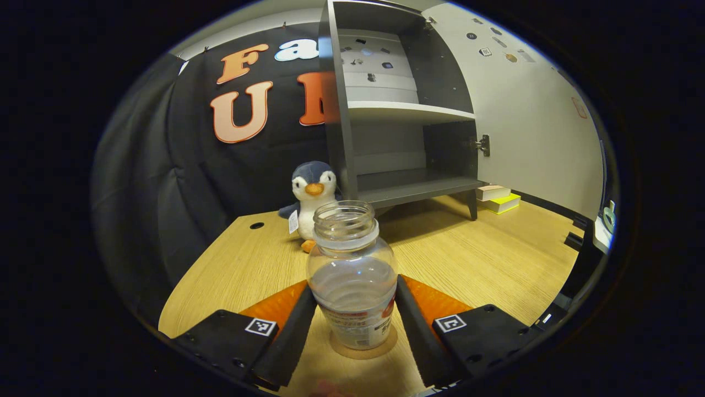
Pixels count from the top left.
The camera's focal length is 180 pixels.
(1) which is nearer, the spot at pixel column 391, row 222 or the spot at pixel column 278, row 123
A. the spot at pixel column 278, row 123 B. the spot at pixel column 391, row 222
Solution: B. the spot at pixel column 391, row 222
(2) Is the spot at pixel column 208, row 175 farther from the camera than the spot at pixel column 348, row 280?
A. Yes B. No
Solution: A. Yes
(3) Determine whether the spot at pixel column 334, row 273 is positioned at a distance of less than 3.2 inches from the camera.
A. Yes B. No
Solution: B. No
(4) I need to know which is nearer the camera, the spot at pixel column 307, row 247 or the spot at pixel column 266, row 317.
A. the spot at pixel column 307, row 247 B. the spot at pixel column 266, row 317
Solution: B. the spot at pixel column 266, row 317
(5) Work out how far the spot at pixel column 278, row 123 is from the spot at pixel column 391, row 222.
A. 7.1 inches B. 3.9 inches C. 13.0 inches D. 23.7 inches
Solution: D. 23.7 inches
